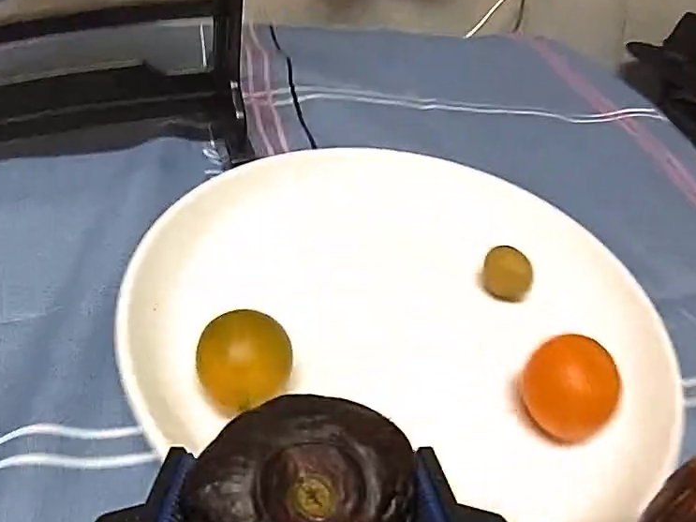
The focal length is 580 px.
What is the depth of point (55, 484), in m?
0.20
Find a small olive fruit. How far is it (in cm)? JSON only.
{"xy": [506, 271], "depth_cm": 27.9}
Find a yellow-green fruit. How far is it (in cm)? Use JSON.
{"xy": [244, 359], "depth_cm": 21.0}
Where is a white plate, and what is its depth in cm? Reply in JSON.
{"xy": [400, 210], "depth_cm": 32.2}
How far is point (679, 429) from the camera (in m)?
0.20
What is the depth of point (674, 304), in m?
0.31
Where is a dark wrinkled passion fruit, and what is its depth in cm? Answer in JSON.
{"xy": [297, 500], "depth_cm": 10.1}
